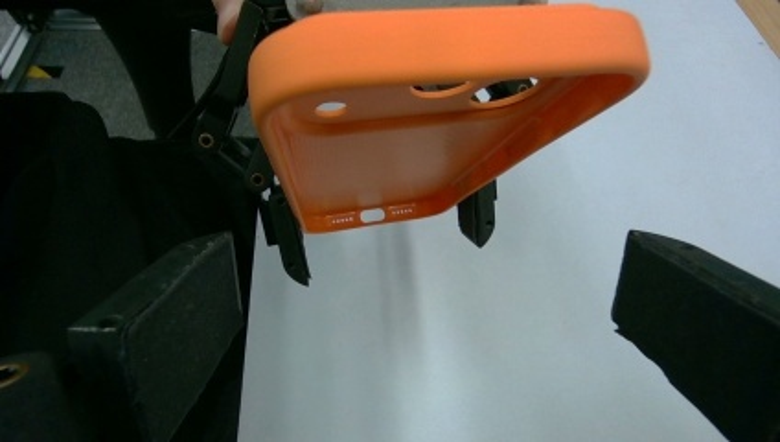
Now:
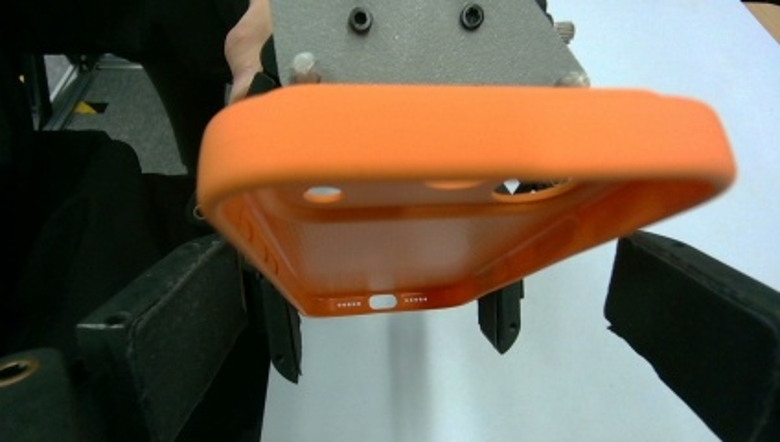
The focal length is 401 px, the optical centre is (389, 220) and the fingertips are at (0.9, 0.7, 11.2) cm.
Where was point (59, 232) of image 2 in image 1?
[27, 196]
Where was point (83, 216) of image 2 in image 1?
[51, 179]
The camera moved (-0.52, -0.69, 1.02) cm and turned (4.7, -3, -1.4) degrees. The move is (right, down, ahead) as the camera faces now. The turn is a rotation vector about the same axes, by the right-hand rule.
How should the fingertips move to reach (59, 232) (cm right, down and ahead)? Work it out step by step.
Match in image 1: (27, 196)
Lens distortion: small, but the shift is too small to rely on once the turn is undone
Estimated depth ≈ 25.8 cm
Right of the camera ≈ -21.4 cm
Down from the camera ≈ 0.8 cm
Offset = (right, down, depth) - fingertips = (-21.4, 0.8, 25.8) - (0.9, 0.7, 11.2) = (-22.3, 0.1, 14.6) cm
Between the fingers? no
